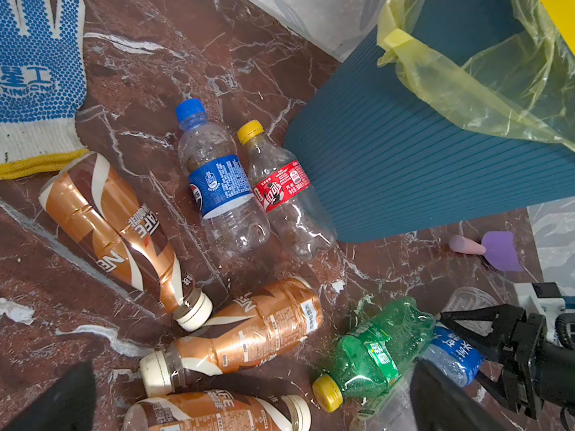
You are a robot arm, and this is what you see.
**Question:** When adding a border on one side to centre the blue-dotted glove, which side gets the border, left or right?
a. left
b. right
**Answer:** a.

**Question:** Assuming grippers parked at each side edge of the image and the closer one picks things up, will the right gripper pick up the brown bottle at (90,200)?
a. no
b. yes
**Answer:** a.

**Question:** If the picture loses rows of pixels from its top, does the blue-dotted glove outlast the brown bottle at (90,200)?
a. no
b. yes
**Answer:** a.

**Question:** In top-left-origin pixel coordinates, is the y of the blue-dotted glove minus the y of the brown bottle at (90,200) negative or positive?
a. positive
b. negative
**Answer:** b.

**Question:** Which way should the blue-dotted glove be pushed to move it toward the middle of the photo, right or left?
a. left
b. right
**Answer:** b.

